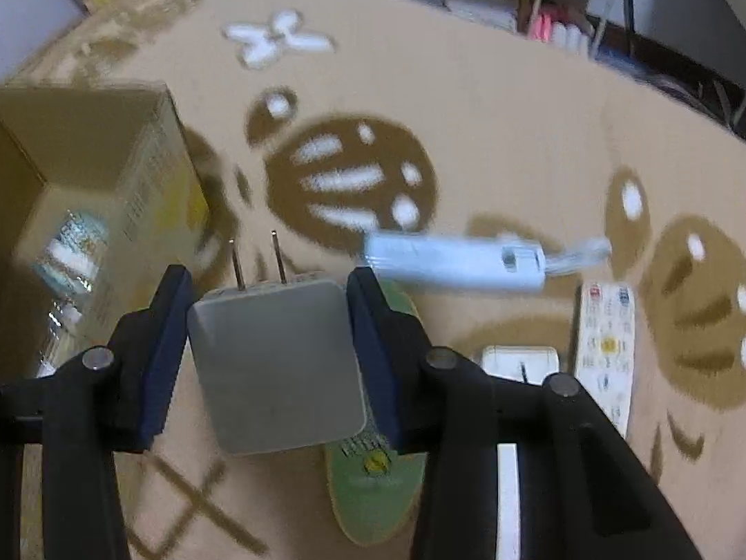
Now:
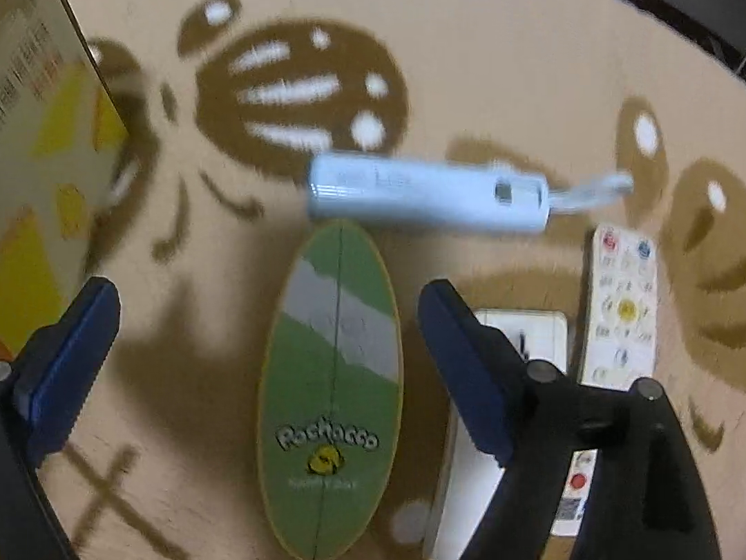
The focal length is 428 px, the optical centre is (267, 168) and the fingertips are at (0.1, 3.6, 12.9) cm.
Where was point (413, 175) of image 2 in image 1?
[441, 248]
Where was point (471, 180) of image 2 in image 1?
[484, 251]
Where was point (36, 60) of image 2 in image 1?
[159, 161]
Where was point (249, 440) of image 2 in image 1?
[319, 449]
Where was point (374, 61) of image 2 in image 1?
[409, 152]
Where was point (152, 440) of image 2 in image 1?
[240, 455]
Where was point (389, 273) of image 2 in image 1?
[423, 322]
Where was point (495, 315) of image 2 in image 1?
[503, 352]
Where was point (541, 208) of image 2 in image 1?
[539, 271]
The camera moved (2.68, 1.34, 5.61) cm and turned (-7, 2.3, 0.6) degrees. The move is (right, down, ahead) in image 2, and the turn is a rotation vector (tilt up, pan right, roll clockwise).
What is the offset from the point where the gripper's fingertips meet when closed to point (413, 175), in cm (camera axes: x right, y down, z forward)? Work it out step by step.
Match in image 1: (441, 248)
Lens distortion: too large to triangulate
Depth by eye ≈ 17.0 cm
Right of the camera ≈ 6.1 cm
Down from the camera ≈ 0.3 cm
Offset = (right, down, depth) - fingertips = (6.1, 0.3, 17.0) - (0.1, 3.6, 12.9) = (6.0, -3.3, 4.1) cm
Between the fingers? no
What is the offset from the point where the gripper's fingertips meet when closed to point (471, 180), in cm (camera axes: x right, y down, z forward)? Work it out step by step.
Match in image 1: (484, 251)
Lens distortion: too large to triangulate
Depth by eye ≈ 16.7 cm
Right of the camera ≈ 8.7 cm
Down from the camera ≈ 0.5 cm
Offset = (right, down, depth) - fingertips = (8.7, 0.5, 16.7) - (0.1, 3.6, 12.9) = (8.6, -3.1, 3.8) cm
Between the fingers? no
